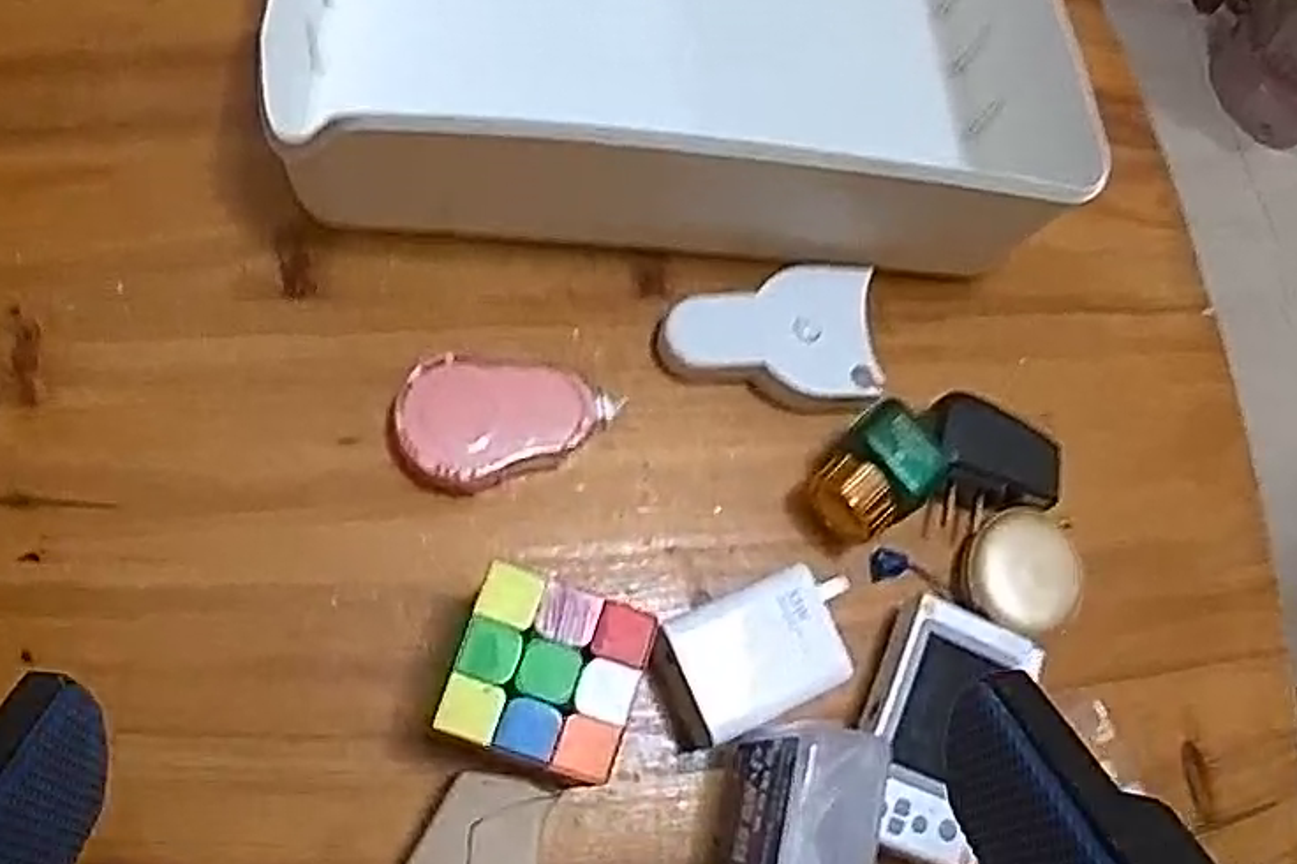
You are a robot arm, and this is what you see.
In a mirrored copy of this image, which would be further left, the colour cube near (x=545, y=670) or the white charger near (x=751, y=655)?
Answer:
the white charger
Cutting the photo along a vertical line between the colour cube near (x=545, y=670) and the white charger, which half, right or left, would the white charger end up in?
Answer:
right
